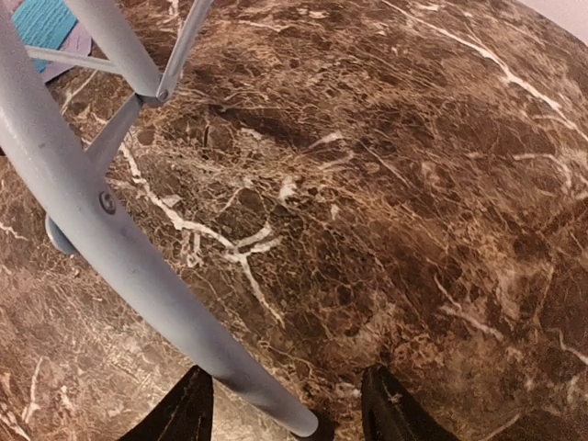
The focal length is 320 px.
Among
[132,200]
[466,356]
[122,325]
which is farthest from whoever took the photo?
[132,200]

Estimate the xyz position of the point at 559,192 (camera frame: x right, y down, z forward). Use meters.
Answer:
(0.195, -0.021, 0.165)

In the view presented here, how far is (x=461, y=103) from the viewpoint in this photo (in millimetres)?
191

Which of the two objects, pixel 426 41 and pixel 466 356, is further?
pixel 426 41

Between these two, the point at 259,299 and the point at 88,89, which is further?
the point at 88,89

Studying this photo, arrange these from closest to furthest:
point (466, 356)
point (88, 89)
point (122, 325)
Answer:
1. point (466, 356)
2. point (122, 325)
3. point (88, 89)

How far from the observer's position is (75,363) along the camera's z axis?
170mm

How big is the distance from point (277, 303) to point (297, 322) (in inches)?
0.61

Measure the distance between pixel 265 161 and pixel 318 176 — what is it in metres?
0.04

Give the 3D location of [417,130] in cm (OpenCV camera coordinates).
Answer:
(8.7, -6.0, 18.8)

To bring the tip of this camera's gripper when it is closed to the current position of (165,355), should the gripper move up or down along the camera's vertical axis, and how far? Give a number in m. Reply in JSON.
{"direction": "down", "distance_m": 0.028}

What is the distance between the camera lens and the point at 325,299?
0.547 ft

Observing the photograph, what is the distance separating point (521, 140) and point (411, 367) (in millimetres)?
174

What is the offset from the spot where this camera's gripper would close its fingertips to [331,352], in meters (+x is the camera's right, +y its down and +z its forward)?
(0.024, 0.018, 0.065)

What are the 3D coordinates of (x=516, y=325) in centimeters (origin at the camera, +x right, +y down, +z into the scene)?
(14.0, 6.3, 14.7)

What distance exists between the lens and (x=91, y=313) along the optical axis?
17.9cm

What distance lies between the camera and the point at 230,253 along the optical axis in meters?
0.18

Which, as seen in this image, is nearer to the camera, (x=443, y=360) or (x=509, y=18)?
(x=443, y=360)

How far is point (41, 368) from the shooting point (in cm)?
17.1

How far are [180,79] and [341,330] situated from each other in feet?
0.70

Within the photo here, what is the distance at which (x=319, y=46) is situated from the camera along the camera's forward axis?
0.711ft

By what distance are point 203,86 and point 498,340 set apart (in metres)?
0.26

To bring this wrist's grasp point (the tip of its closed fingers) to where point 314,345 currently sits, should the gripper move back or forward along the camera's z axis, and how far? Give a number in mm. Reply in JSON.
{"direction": "forward", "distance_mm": 67}

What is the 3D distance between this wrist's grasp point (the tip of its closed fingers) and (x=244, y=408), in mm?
84

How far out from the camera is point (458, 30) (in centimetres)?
21.1

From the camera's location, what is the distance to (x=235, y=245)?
18.1 centimetres

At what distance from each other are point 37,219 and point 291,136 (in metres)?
0.22
